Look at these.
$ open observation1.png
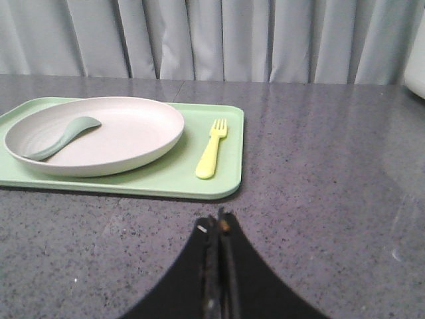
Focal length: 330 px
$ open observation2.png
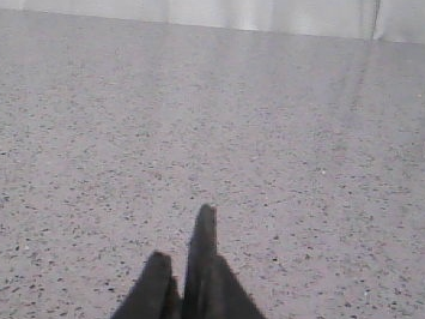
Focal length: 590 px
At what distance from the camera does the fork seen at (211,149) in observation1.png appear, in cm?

42.7

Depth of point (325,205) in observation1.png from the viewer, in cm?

34.0

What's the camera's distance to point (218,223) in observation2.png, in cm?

30.3

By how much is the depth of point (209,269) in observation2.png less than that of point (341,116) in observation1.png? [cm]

45.3

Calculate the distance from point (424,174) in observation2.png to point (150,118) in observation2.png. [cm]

19.2

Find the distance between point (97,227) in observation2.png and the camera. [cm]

28.9

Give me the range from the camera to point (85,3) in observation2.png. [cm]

72.8

